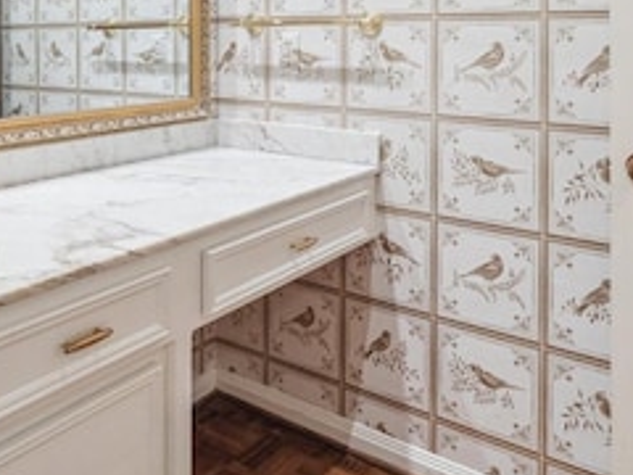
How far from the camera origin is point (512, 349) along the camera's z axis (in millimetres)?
1776

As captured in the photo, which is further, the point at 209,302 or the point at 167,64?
the point at 167,64

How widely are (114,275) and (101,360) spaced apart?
130 millimetres

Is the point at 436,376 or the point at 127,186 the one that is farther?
the point at 436,376

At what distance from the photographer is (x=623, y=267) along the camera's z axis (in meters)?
1.51

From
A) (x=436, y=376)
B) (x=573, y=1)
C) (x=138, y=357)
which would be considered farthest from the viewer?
(x=436, y=376)

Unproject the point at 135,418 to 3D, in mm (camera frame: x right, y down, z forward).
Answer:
(-308, 291, 1214)

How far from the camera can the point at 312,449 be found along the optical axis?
2116 millimetres

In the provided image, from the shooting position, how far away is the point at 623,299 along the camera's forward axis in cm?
153

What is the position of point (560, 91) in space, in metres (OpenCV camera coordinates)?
(0.51, -0.33, 1.58)

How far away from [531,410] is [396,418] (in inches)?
14.1

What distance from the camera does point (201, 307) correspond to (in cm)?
133

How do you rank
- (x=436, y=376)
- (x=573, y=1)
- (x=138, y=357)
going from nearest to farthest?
(x=138, y=357), (x=573, y=1), (x=436, y=376)

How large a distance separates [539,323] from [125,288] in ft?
3.26

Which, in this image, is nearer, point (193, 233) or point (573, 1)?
point (193, 233)

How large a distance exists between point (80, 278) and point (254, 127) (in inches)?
42.8

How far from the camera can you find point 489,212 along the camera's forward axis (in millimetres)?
1734

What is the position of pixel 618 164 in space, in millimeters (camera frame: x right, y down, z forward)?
(577, -155, 1472)

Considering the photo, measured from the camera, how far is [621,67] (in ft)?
4.67

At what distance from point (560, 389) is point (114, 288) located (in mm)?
1070

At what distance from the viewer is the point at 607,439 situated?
1709 millimetres

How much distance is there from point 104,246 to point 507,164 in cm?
97

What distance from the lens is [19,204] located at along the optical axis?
1392 millimetres
